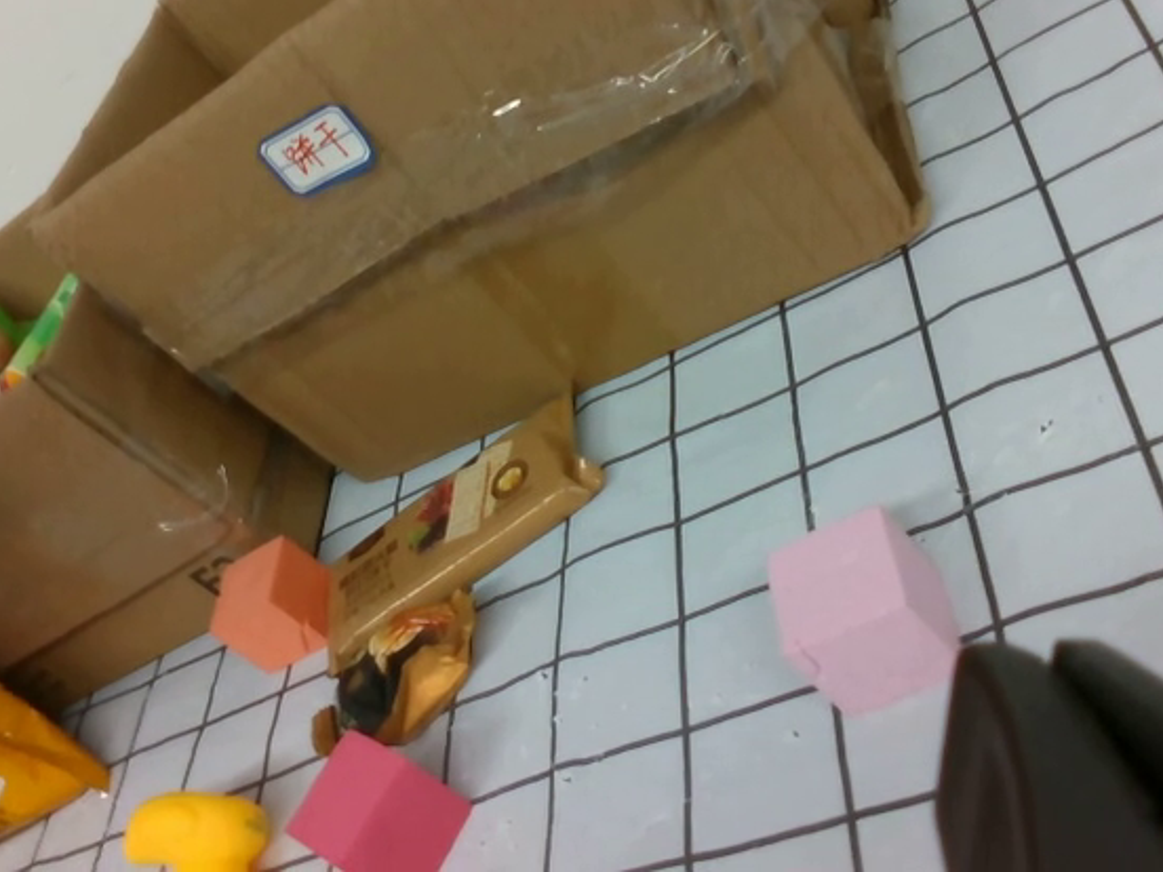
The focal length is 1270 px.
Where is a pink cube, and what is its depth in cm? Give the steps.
Pixel: (871, 607)
Edge pixels: (826, 525), (896, 699)
Apparent span = sqrt((896 - 826)**2 + (699 - 525)**2) = 188 px
Actual span ~ 5.0 cm
Distance = focal length * actual span / apparent span = 1270 * 5.0 / 188 = 33.8 cm
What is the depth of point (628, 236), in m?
0.45
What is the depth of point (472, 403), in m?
0.53
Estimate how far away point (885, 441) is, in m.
0.41
